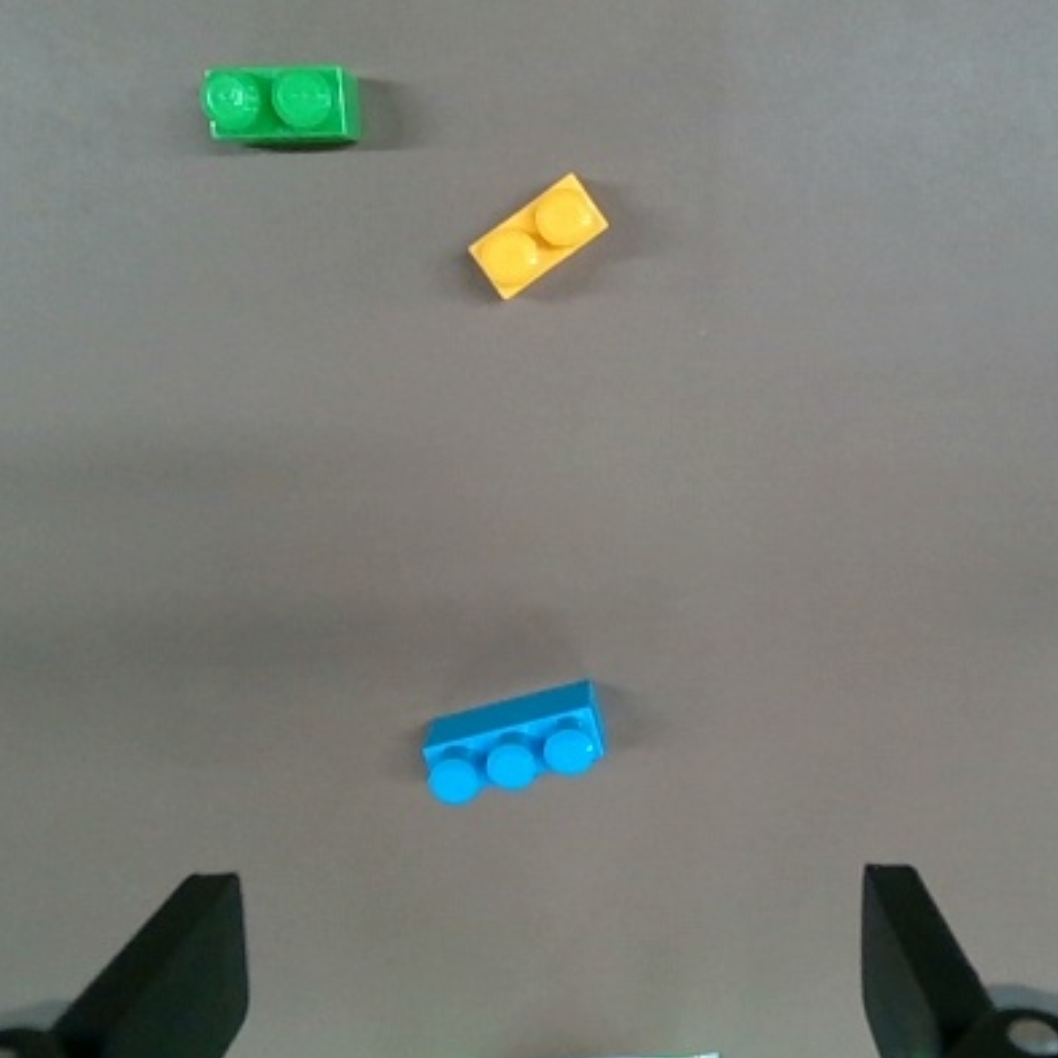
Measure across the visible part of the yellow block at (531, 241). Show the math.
True size ≈ 5.9 cm
Endpoints: (487, 274), (590, 199)
Apparent size = sqrt((590 - 487)^2 + (274 - 199)^2) = 127 px
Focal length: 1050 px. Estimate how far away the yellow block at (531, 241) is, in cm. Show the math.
Distance from the camera = focal length * true size / apparent size = 1050 * 5.9 / 127 = 48.8 cm
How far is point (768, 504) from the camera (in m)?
0.579
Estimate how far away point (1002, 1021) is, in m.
0.104
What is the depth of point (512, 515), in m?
0.574
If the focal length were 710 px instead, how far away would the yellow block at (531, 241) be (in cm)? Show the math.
Distance from the camera = focal length * true size / apparent size = 710 * 5.9 / 127 = 33.0 cm
